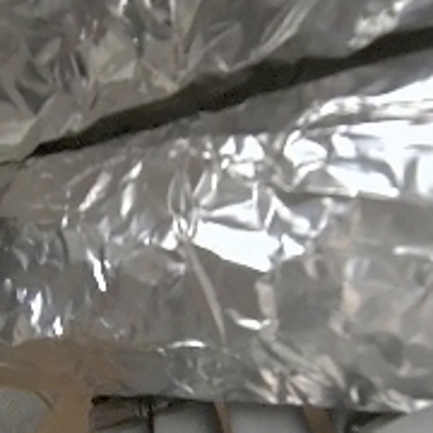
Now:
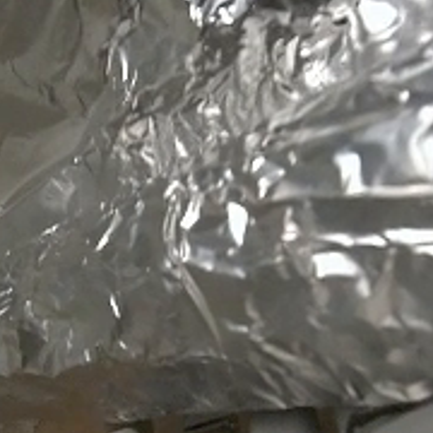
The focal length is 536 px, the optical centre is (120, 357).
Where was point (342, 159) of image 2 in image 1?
moved
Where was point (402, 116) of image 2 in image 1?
moved
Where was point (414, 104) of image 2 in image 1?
moved
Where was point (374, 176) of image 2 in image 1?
moved
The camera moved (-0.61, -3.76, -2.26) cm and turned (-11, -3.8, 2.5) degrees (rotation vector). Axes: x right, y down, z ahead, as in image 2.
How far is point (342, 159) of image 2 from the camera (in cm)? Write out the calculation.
Match in image 1: it moved, so can't triangulate
Depth ≈ 8.0 cm
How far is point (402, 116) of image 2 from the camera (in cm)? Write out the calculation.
Match in image 1: it moved, so can't triangulate
Depth ≈ 7.6 cm
